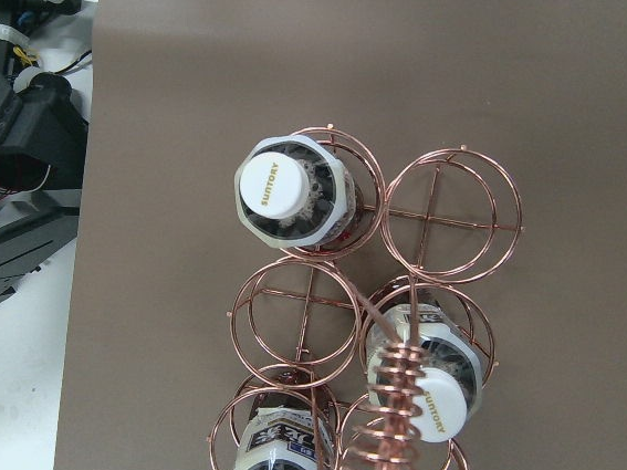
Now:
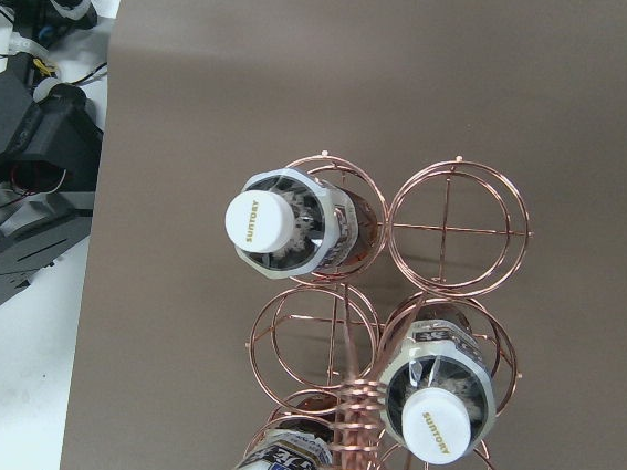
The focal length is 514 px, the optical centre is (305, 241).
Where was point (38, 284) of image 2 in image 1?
[23, 291]
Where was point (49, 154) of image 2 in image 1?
[29, 146]
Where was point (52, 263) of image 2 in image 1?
[38, 268]
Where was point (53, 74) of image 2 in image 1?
[35, 63]
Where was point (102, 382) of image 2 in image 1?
[94, 395]
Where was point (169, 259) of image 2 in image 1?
[165, 259]
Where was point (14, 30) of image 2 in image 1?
out of view
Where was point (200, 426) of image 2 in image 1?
[203, 441]
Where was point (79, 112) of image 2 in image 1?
[62, 102]
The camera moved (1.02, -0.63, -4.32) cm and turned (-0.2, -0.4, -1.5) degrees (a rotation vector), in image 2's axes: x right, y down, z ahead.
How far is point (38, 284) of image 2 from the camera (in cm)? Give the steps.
Match in image 1: (23, 291)
Lens distortion: small
Corrected for the turn = (23, 291) rotated by (0.2, 0.4, 1.5) degrees = (27, 282)
Disparity in x = 27 - 38 = -11 px
Pixels from centre = 27 - 305 = -278 px
Depth = (focal length * move right - pixels from centre * move ahead) / disparity = (514 * 1.02 - (-278) * (-4.32)) / (-11) = (524.28 - 1200.96) / (-11) = -676.68 / (-11) = 61.5 cm
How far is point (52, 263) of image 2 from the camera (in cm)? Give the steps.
Match in image 1: (38, 268)
Lens distortion: small
Corrected for the turn = (38, 268) rotated by (0.2, 0.4, 1.5) degrees = (42, 259)
Disparity in x = 42 - 52 = -10 px
Pixels from centre = 42 - 305 = -263 px
Depth = (focal length * move right - pixels from centre * move ahead) / disparity = (514 * 1.02 - (-263) * (-4.32)) / (-10) = (524.28 - 1136.16) / (-10) = -611.88 / (-10) = 61.2 cm
